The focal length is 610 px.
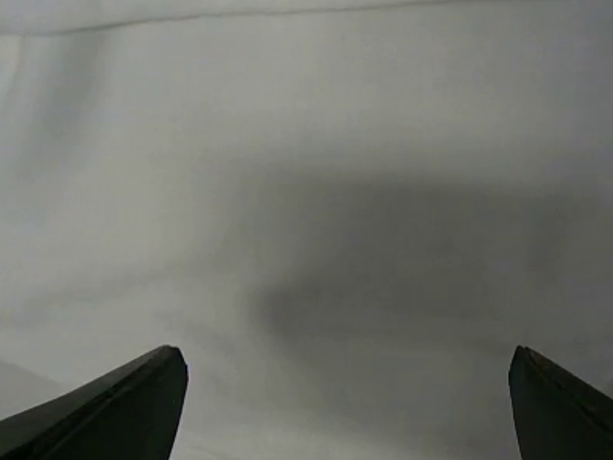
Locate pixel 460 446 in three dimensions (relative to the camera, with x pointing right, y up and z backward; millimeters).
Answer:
(50, -70, -188)

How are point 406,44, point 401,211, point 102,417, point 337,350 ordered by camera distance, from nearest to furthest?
point 102,417 → point 406,44 → point 401,211 → point 337,350

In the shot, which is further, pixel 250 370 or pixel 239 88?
pixel 250 370

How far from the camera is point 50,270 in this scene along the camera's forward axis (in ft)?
0.677

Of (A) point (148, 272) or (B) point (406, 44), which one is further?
(A) point (148, 272)

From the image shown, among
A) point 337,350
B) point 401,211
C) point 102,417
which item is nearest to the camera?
point 102,417

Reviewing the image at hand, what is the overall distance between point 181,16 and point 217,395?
12.4 centimetres

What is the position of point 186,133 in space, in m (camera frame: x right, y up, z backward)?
(-0.030, 0.024, -0.162)

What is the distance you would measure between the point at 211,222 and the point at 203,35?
1.98 inches

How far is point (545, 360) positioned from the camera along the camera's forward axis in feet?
0.412

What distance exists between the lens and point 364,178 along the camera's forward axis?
5.97 inches

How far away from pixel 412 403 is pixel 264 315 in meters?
0.053

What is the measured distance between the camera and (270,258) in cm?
17.4

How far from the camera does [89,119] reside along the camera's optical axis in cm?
17.0

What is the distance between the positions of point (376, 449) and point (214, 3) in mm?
144

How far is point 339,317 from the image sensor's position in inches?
6.95

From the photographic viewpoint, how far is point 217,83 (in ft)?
0.499

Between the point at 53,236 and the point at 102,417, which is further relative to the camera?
the point at 53,236

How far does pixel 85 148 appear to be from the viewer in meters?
0.175

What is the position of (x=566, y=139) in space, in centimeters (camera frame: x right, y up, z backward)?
(5.7, 2.0, -13.0)

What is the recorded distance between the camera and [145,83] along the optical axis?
158mm

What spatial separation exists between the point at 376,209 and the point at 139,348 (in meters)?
0.105
